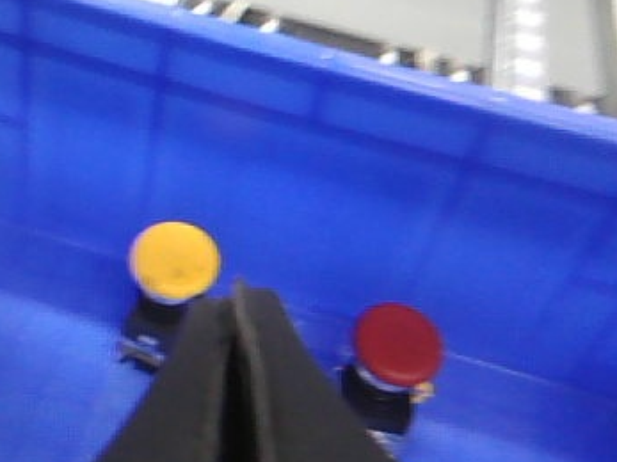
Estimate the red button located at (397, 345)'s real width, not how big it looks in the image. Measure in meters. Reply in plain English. Edge to edge, the red button located at (397, 345) spans 0.036 meters.
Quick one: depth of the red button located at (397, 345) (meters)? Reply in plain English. The red button located at (397, 345) has a depth from the camera of 0.357 meters.
